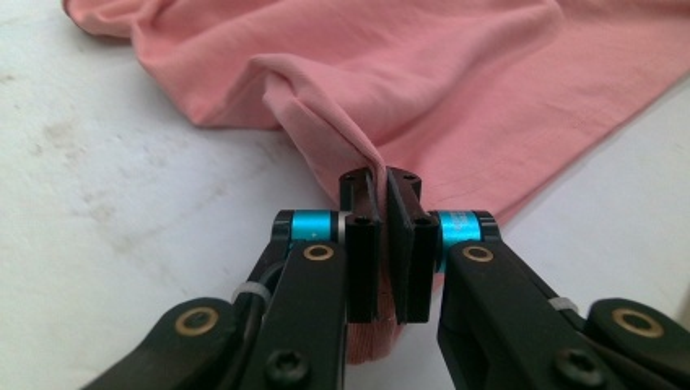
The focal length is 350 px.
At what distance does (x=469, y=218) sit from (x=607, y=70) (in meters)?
0.182

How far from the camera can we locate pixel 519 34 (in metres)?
0.201

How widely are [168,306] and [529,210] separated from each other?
0.135 metres

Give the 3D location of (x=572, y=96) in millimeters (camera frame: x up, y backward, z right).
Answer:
(51, -181, 117)

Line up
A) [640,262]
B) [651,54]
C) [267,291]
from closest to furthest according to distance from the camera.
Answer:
1. [267,291]
2. [640,262]
3. [651,54]

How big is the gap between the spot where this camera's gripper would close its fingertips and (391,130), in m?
0.048

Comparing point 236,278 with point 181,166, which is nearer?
point 236,278

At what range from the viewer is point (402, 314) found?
0.086m

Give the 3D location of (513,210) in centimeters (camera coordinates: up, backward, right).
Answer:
(-0.6, -13.5, 6.5)

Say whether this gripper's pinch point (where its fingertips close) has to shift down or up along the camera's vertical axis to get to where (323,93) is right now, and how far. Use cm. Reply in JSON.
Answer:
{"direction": "up", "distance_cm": 4.2}

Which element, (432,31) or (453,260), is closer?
(453,260)

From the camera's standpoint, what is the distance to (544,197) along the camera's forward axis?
0.145 metres

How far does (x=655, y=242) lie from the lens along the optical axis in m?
0.139

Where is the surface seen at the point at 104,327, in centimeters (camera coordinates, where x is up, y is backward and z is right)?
(-4.0, -10.4, -7.2)

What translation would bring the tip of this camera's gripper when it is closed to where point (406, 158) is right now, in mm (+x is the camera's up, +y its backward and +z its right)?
(22, -29, 15)

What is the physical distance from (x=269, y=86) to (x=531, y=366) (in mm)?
122

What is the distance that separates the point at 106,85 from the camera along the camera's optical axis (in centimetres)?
16.5

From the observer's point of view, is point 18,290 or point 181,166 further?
point 181,166

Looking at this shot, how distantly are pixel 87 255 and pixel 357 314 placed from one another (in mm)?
95

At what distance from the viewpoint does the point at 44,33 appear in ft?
0.605

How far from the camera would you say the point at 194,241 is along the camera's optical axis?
123 mm

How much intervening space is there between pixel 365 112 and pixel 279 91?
33 millimetres

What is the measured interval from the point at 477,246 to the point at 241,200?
9.0cm

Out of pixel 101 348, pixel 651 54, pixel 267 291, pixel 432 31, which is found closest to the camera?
pixel 267 291

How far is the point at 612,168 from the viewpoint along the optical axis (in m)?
0.161

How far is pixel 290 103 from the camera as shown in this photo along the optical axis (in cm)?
12.6

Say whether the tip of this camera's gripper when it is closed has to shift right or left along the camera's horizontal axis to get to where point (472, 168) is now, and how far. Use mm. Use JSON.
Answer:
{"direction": "right", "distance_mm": 41}
